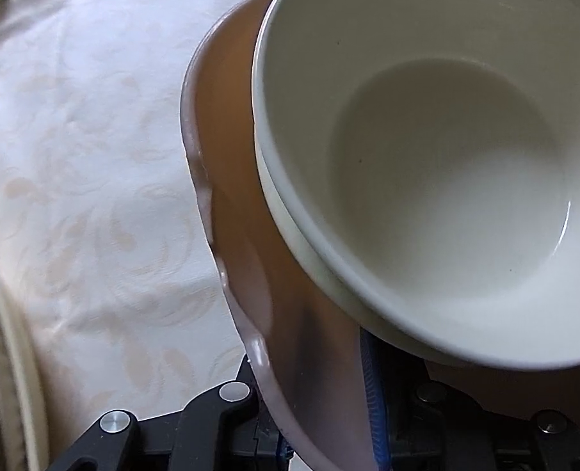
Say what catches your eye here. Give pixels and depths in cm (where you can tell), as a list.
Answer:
- tabletop (65, 133): 18.8 cm
- pink wavy-rimmed plate (257, 235)

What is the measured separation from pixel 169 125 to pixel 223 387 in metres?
0.139

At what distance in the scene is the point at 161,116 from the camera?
0.185 metres

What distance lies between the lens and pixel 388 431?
0.244 ft

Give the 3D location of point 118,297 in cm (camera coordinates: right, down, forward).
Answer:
(-7.7, 2.8, 16.3)

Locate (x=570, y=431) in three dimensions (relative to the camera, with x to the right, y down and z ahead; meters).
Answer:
(0.057, 0.043, 0.060)

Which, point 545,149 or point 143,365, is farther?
point 143,365

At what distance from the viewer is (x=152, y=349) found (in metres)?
0.157

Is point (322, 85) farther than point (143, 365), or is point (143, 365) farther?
point (143, 365)

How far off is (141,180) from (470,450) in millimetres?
169

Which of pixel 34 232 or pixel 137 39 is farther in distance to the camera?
pixel 137 39

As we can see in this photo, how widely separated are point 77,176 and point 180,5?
11.8 cm

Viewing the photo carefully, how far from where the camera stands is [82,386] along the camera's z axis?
0.504ft

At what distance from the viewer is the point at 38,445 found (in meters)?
0.122

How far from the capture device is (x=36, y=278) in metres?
0.168

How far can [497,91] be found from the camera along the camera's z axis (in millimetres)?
121

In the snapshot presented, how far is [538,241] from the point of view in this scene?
11.0 cm

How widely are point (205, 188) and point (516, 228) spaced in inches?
3.73
